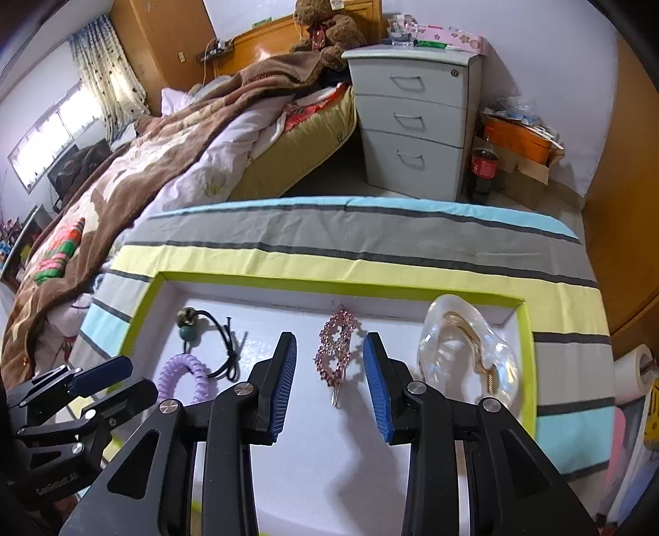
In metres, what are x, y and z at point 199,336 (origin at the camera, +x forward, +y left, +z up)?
(0.178, 0.101, -0.047)

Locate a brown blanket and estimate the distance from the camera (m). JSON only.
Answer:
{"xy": [164, 165], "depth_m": 0.607}

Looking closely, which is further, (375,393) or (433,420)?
(375,393)

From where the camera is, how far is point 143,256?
10.38 inches

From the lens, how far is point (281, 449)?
12.4 centimetres

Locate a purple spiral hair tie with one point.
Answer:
(181, 373)

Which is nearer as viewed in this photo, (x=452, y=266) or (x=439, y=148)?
(x=452, y=266)

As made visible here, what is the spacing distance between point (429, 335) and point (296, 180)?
73.0 cm

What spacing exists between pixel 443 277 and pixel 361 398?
101 mm

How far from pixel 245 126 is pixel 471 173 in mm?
780

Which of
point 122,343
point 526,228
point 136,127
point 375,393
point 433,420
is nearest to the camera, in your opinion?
point 433,420

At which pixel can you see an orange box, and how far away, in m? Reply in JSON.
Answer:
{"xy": [519, 140], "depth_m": 0.629}

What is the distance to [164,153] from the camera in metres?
0.68

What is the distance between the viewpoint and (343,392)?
0.14 metres

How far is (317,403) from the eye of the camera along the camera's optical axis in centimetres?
13.8

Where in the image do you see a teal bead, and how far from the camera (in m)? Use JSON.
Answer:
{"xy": [187, 332], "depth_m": 0.172}

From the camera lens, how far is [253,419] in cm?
6.8

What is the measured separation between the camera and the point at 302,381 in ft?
0.48

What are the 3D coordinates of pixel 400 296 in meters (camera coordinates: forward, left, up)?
(0.141, -0.042, -0.011)

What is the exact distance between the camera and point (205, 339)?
176 millimetres

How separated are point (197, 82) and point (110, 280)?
197.6 centimetres

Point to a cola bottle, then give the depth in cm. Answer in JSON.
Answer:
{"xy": [482, 169], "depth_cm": 71.6}

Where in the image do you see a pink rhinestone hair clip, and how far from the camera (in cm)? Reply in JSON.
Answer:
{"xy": [335, 354], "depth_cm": 14.3}
